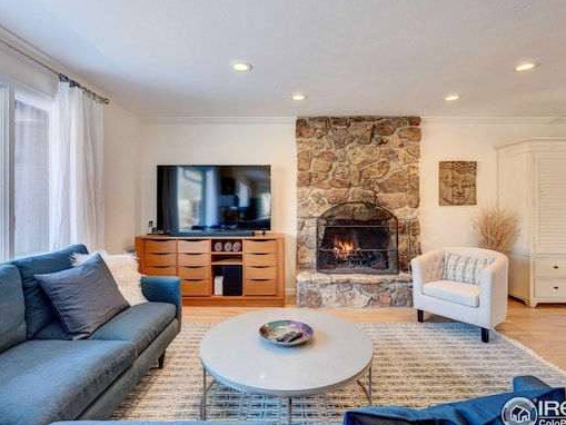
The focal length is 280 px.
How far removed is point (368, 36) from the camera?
5.97 feet

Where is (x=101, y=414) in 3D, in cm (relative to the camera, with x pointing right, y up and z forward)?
(-87, -96, 135)

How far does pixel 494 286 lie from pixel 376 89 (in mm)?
2122

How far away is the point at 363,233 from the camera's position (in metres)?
3.72

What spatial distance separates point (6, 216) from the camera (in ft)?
6.53

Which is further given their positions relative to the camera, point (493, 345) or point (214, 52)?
point (493, 345)

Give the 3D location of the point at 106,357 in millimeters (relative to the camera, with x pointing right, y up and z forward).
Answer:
(-903, -738, 1435)

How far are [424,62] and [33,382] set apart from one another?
10.1 feet

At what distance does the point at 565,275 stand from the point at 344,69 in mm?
3577

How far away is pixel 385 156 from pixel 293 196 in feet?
4.46

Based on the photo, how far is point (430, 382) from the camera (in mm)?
1954

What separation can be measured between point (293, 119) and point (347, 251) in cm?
193

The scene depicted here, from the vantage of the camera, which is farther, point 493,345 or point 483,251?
point 483,251

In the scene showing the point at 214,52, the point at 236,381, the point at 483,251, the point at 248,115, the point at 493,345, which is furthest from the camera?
the point at 248,115

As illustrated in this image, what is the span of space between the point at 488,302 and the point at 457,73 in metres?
2.01

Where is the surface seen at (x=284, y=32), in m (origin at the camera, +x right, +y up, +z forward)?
(0.01, 1.18, 1.78)

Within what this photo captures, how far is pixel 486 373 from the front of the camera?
6.76ft

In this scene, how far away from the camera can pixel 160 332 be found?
1945mm

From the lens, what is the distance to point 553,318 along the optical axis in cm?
300

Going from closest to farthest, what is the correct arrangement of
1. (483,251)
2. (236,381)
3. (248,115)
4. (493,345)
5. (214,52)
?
(236,381), (214,52), (493,345), (483,251), (248,115)

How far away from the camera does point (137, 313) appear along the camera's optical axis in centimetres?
193

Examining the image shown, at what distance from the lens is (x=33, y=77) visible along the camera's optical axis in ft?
7.06

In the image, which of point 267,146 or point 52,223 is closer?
point 52,223
